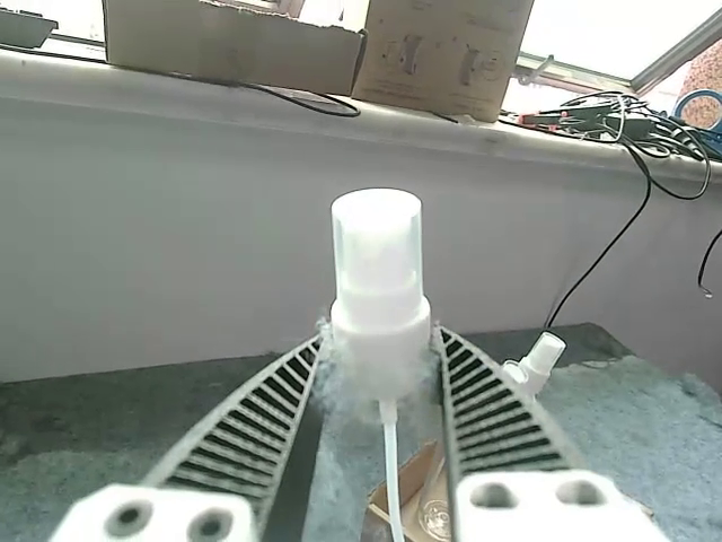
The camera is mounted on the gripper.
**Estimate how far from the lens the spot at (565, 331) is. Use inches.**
Approximately 31.1 inches

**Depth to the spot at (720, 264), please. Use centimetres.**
Approximately 92.7 centimetres

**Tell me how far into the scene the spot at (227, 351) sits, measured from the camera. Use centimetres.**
Approximately 56.0 centimetres

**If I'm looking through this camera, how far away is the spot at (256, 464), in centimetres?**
Approximately 9.0 centimetres

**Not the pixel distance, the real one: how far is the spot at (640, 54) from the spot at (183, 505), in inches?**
Approximately 72.8 inches

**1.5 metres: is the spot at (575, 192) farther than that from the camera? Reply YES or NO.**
NO

